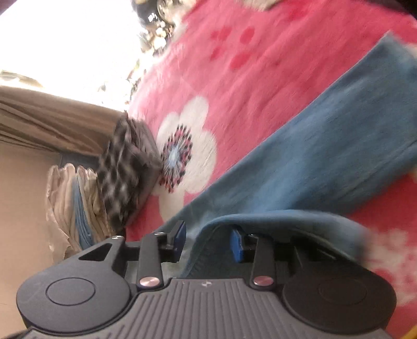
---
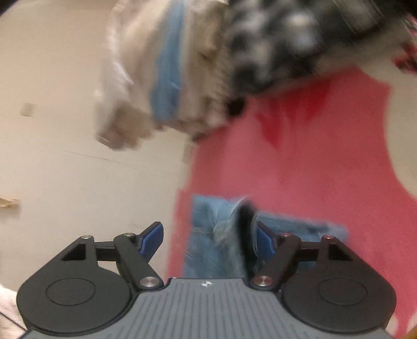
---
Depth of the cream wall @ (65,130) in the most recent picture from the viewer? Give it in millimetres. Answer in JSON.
{"result_mm": 909}
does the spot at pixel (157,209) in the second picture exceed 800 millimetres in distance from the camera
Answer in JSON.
{"result": true}
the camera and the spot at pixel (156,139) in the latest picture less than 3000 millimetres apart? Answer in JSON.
{"result": true}
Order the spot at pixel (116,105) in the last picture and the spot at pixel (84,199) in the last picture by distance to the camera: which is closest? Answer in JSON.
{"result": "spot at pixel (116,105) in the last picture"}
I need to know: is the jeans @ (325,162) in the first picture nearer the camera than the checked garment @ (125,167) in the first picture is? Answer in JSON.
{"result": true}
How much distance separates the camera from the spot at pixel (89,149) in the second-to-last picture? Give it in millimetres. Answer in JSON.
{"result_mm": 1563}
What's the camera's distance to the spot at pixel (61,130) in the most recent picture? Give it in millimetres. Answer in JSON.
{"result_mm": 897}
